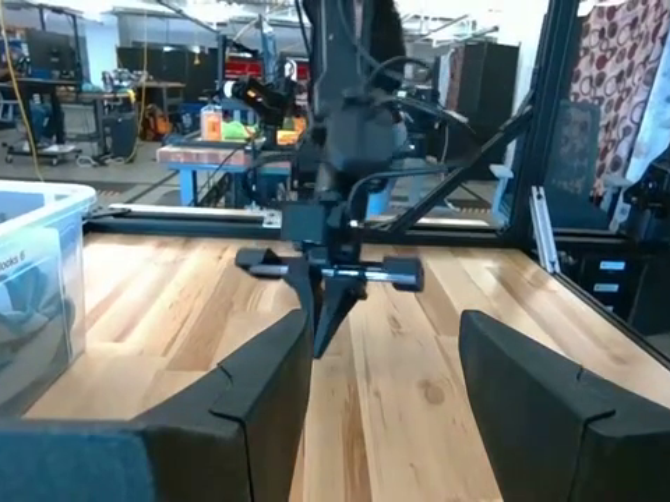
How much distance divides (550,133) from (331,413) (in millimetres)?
588

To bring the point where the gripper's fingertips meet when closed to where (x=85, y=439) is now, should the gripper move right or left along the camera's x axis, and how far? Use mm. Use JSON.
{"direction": "left", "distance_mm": 33}

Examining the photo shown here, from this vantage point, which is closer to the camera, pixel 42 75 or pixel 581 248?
pixel 581 248

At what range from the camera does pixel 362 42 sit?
392mm

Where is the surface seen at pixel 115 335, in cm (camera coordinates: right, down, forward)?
(-21.8, 8.4, 45.4)

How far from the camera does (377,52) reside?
40.4 centimetres

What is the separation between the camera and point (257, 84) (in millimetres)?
1648

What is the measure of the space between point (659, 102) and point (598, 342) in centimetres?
244.2

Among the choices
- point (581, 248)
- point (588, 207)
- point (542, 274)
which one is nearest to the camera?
point (542, 274)

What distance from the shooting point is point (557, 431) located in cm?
6.5

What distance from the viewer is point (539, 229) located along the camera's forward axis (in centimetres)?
72.6

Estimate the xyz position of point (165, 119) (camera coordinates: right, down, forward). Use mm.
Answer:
(-1747, -1361, 4729)

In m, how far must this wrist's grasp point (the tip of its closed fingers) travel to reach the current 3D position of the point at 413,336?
0.386

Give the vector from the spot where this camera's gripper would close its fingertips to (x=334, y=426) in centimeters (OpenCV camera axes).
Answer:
(-1.4, 11.5, 23.7)

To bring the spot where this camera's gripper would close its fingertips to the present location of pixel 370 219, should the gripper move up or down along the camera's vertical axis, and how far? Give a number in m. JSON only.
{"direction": "up", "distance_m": 0.079}

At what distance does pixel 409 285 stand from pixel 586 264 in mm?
526

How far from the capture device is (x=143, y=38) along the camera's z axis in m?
4.492

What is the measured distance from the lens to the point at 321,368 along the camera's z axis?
0.418 meters

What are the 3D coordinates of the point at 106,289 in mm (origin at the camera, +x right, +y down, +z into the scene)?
(-274, 46, 551)

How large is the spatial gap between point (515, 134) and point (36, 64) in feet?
17.182

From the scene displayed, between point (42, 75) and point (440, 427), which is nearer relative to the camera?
point (440, 427)

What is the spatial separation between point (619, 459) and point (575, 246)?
82.1 centimetres

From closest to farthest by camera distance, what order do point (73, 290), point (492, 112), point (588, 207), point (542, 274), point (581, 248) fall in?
point (73, 290) < point (542, 274) < point (581, 248) < point (588, 207) < point (492, 112)

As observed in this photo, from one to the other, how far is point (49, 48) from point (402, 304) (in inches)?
207.64

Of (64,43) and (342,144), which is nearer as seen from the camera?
(342,144)

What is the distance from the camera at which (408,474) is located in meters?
0.305

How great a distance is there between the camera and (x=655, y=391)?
0.403 metres
